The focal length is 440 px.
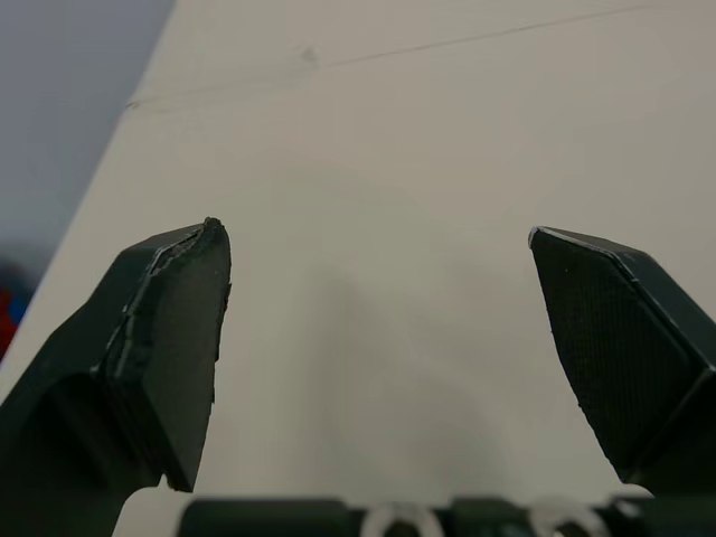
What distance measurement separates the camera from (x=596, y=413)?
0.075 m

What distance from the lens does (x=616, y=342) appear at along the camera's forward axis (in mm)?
69

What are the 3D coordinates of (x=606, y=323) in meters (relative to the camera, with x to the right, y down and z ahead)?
(0.041, 0.009, 0.071)

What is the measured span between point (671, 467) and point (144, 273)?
0.264ft

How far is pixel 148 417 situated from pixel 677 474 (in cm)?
7.3

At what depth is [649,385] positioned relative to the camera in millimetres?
63

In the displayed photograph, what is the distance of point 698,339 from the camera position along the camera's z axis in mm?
57

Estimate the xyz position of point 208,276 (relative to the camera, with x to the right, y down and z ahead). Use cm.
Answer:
(-2.7, 0.2, 8.1)

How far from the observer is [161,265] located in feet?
0.218

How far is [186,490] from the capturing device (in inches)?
2.68

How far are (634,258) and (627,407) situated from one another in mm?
23

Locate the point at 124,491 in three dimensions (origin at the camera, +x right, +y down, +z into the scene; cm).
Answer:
(-3.3, 3.2, 6.2)

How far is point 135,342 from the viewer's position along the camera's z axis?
0.187 ft

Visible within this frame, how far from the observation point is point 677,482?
2.36 inches

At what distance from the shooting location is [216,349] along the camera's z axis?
8.6 cm

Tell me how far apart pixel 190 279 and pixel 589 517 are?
2.54 inches

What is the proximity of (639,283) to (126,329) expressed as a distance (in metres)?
0.073
